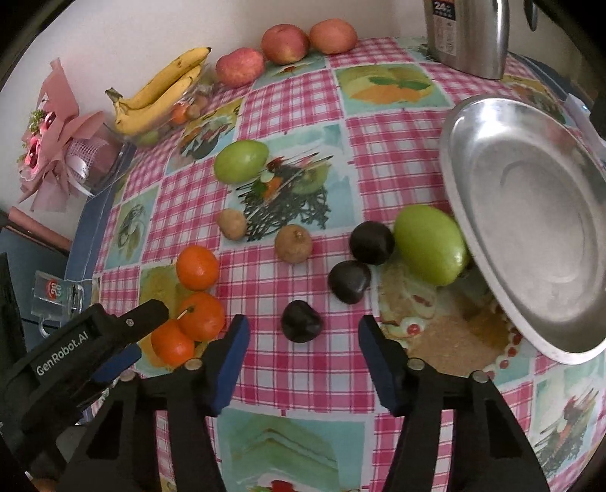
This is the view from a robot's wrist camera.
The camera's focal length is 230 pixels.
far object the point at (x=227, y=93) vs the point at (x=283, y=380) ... the point at (x=227, y=93)
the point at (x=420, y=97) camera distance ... 17.5 cm
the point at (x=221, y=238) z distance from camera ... 19.7 cm
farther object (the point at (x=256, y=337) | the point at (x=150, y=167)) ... the point at (x=150, y=167)
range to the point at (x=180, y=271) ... 16.2 cm
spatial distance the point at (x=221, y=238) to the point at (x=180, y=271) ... 5.0 cm
